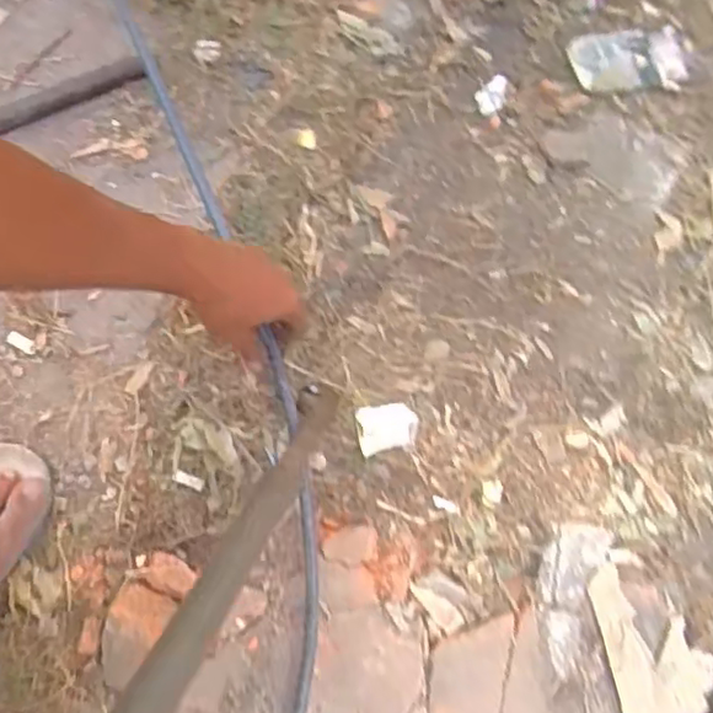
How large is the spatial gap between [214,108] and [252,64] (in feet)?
0.22

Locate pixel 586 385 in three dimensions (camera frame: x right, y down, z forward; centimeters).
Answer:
(22.4, 2.8, 70.0)

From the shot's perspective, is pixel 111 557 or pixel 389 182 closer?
pixel 111 557

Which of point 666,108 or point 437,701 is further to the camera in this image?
point 666,108

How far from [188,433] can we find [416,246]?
0.939ft

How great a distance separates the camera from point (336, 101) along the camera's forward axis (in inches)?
29.38

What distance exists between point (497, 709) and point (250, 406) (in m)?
0.33

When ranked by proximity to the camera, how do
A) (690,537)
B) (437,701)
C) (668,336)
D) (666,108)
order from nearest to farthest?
1. (437,701)
2. (690,537)
3. (668,336)
4. (666,108)

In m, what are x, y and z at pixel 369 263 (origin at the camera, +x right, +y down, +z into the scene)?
(0.013, -0.091, 0.708)

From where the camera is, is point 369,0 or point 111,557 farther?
point 369,0

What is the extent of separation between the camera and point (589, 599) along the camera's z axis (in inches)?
24.27

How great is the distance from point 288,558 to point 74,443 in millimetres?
219

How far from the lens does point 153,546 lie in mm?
613

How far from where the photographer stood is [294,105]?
0.75 m

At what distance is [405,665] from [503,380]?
0.28 meters

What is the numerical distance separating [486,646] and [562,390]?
9.77 inches

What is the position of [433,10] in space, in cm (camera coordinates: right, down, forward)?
(8.7, -39.0, 81.1)

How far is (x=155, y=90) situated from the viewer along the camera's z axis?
28.72 inches

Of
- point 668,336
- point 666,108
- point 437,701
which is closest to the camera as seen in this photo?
point 437,701

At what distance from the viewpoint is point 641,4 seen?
0.83 metres

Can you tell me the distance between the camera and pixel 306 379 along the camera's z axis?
0.67 meters

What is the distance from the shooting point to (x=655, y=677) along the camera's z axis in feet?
1.94

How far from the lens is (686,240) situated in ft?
2.47
